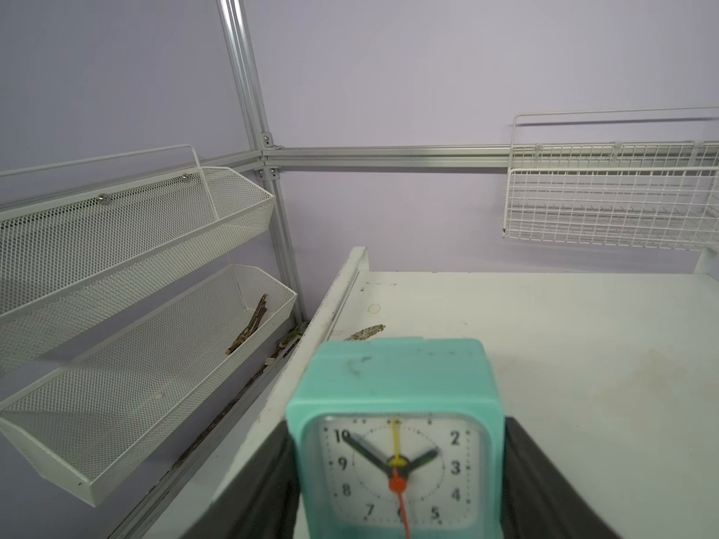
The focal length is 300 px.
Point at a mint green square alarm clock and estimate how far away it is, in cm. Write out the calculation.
Position in the image: (395, 414)
Opposite edges: (293, 438), (503, 438)
Apparent size = 503 - 293 = 210 px
Real size ≈ 5.6 cm
Distance from the camera = focal length · real size / apparent size = 300 · 5.6 / 210 = 8.0 cm
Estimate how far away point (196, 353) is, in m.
0.51
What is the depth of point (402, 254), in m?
0.64
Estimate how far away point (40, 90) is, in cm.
33.6
